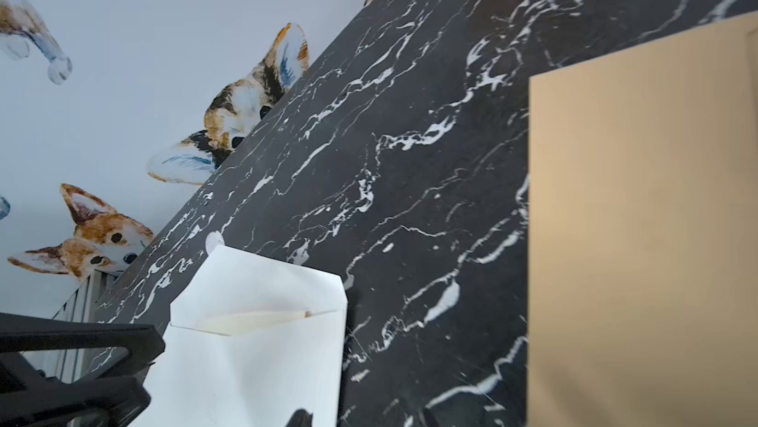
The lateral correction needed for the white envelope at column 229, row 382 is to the left.
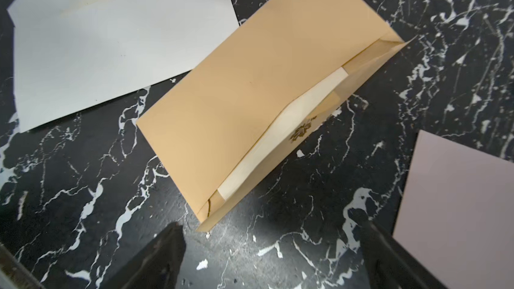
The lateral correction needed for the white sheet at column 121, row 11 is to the left.
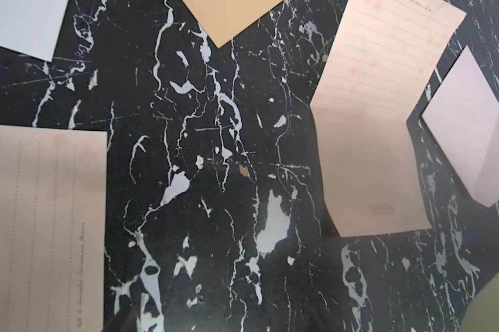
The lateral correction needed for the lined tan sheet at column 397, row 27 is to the right.
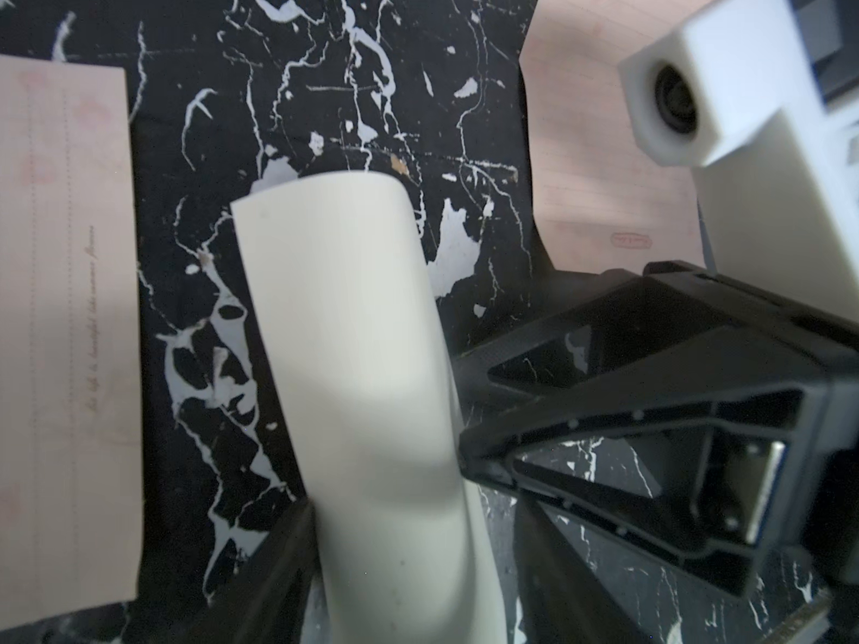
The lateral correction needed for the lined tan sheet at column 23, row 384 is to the left.
